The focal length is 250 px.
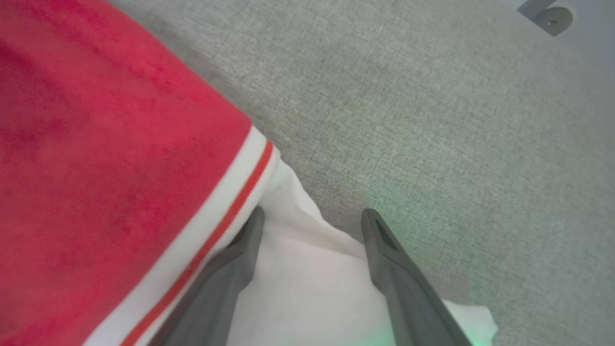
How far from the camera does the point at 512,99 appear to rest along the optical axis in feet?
0.452

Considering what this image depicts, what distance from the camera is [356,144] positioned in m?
0.121

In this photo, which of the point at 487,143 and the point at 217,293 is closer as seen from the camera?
the point at 217,293

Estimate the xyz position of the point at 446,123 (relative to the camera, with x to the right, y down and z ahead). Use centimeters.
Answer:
(7.2, -2.6, 12.9)

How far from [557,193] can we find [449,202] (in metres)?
0.068

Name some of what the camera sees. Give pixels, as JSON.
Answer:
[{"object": "garment", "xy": [87, 142]}]

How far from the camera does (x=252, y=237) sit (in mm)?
87

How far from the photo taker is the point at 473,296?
0.118 metres

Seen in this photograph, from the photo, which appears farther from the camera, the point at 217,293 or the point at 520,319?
the point at 520,319

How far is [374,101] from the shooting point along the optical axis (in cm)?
12.7

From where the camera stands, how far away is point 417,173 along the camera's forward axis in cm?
12.3

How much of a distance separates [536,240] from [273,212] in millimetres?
137

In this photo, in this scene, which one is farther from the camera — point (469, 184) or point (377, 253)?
point (469, 184)

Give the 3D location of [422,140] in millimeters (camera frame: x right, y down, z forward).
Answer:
(58, -17, 126)

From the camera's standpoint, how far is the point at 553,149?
0.137 metres

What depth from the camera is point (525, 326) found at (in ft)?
0.390

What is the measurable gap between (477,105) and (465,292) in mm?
96
